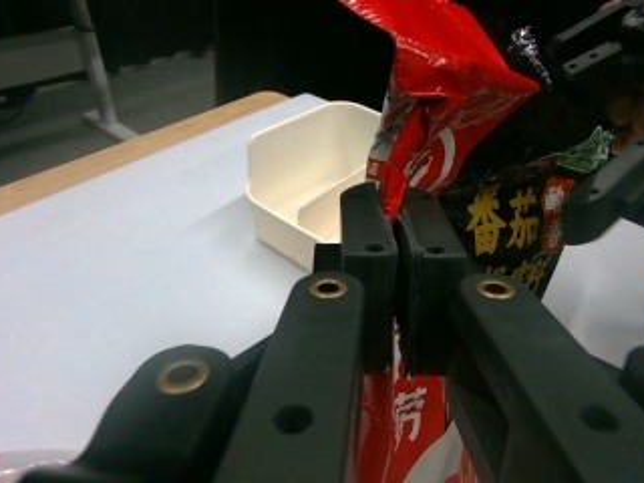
Input: Compute the depth of the pouch near (451, 131) in camera coordinates.
Output: 10.7 cm
Input: Compute the depth of pixel (335, 320) in camera coordinates.
Output: 6.6 cm
Input: Compute the depth of pixel (395, 155) in camera coordinates.
Output: 10.1 cm
Input: Compute the depth of pixel (159, 139) in camera coordinates.
Output: 55.5 cm
Input: Compute the depth of pixel (1, 268) in camera coordinates.
Output: 35.6 cm
